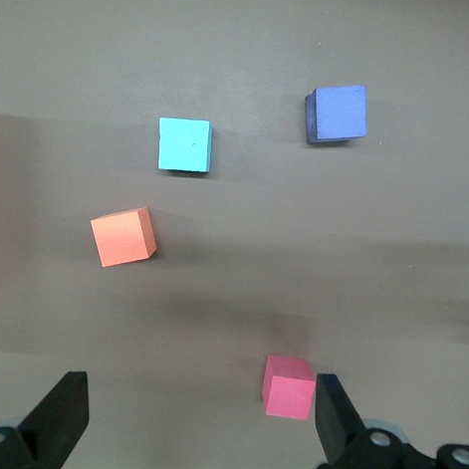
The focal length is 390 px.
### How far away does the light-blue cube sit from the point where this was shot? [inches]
17.8

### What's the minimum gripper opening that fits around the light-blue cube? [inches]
2.3

